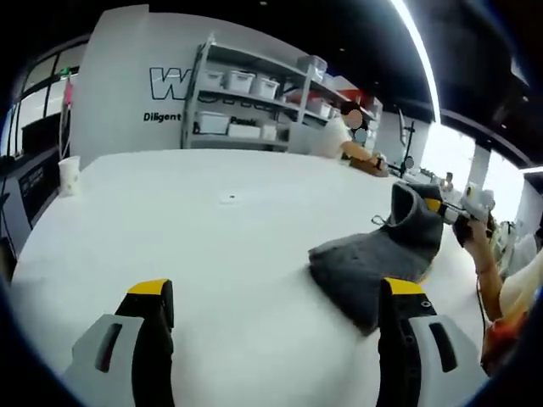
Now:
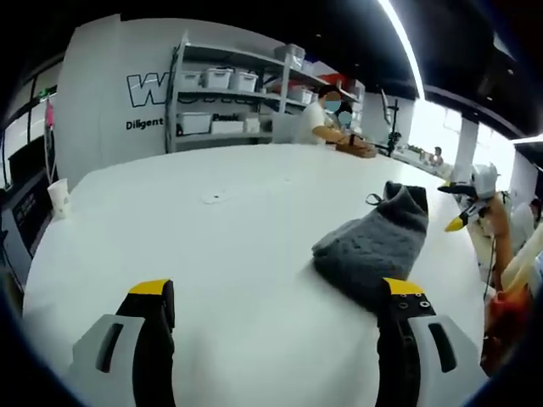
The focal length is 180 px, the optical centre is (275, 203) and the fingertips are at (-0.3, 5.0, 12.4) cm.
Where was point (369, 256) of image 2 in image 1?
[365, 269]
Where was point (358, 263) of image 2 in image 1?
[352, 273]
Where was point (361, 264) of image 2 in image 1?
[355, 274]
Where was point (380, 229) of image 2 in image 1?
[382, 245]
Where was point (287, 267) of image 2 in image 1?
[284, 274]
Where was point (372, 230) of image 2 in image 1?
[374, 244]
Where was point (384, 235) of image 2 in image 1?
[386, 251]
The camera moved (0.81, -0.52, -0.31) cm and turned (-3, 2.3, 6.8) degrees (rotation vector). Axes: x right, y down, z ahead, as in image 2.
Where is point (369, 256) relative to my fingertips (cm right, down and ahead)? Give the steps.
In image 1: (365, 269)
Lens distortion: too large to triangulate
Estimated depth ≈ 19.3 cm
Right of the camera ≈ 11.6 cm
Down from the camera ≈ 6.5 cm
Offset = (right, down, depth) - fingertips = (11.6, 6.5, 19.3) - (-0.3, 5.0, 12.4) = (11.9, 1.5, 6.9) cm
Would the fingertips close on that exact spot? no
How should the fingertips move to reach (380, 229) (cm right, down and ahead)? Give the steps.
In image 1: (382, 245)
Lens distortion: too large to triangulate
Estimated depth ≈ 25.2 cm
Right of the camera ≈ 16.9 cm
Down from the camera ≈ 4.1 cm
Offset = (right, down, depth) - fingertips = (16.9, 4.1, 25.2) - (-0.3, 5.0, 12.4) = (17.2, -0.9, 12.8) cm
Would the fingertips close on that exact spot? no
